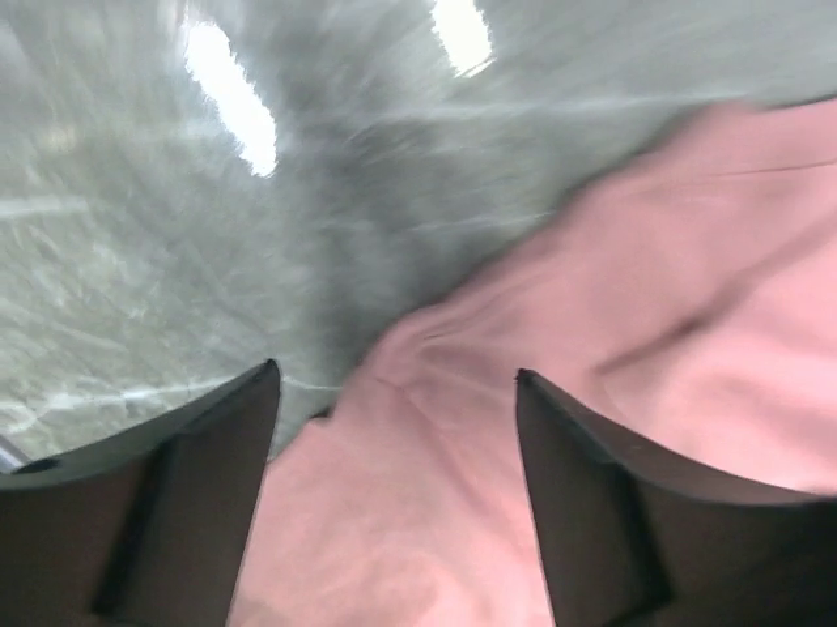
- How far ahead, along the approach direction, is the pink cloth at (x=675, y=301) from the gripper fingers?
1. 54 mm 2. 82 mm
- 1
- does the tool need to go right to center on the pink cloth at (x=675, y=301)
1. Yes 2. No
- 1
